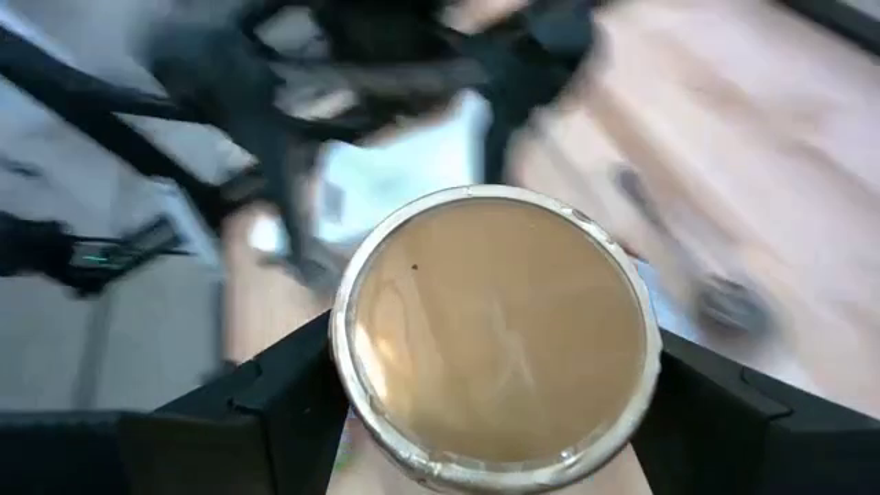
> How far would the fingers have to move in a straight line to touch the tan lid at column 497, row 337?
About 1.0 in.
